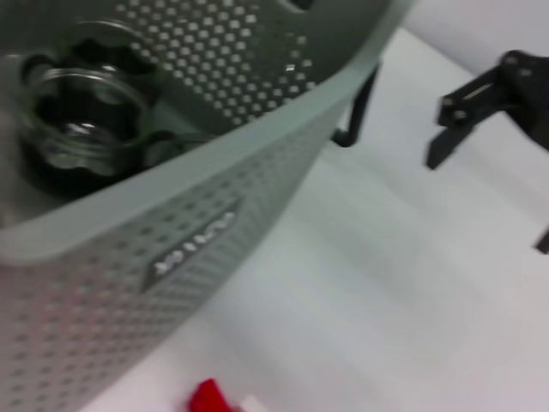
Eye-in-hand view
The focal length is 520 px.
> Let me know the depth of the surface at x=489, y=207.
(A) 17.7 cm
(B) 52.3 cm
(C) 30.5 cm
B
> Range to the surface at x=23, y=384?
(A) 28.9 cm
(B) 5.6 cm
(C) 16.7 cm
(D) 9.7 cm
C
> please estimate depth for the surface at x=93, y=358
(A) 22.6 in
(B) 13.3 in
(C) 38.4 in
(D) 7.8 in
D
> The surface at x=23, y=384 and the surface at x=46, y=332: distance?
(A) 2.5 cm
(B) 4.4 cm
A
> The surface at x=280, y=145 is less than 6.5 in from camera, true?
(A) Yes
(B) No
B
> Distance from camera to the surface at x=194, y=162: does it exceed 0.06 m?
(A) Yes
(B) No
A
